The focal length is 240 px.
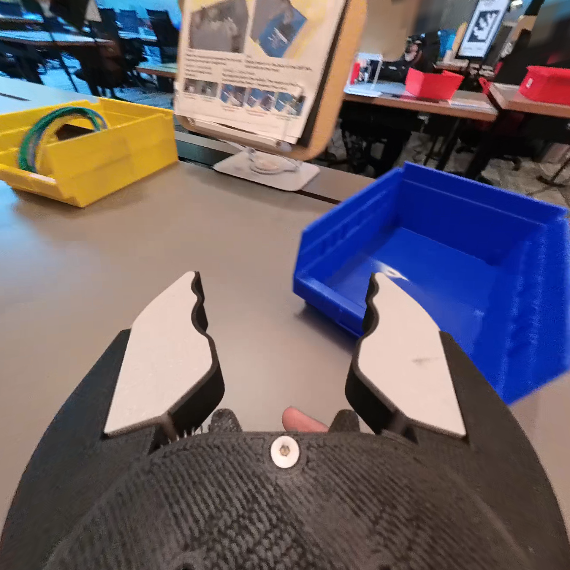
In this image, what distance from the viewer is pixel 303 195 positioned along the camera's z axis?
507 millimetres

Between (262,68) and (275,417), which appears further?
(262,68)

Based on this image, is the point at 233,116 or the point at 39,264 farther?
the point at 233,116

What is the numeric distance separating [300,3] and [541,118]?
58.05 inches

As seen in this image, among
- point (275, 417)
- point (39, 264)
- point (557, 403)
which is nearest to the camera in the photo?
point (275, 417)

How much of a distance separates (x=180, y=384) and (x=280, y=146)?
17.06 inches

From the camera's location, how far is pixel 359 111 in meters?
1.44

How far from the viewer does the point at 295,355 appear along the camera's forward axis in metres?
0.25

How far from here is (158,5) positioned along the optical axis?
170.43 inches

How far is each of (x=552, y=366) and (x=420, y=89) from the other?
1.73 metres

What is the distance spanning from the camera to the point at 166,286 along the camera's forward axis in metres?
0.31

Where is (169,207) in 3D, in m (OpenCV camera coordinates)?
(-0.213, -0.143, 0.442)

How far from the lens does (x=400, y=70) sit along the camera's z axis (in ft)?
5.33

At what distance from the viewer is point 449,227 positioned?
389mm

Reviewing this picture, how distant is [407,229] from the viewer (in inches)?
17.00

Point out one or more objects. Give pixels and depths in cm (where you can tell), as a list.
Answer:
- cords [45, 128]
- grey table [185, 246]: 36.8 cm
- blue bin [432, 268]: 36.3 cm
- yellow bin [101, 160]: 41.9 cm

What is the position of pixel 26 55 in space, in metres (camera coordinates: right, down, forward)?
(-2.639, -2.351, 2.445)

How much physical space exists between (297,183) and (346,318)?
39.5cm
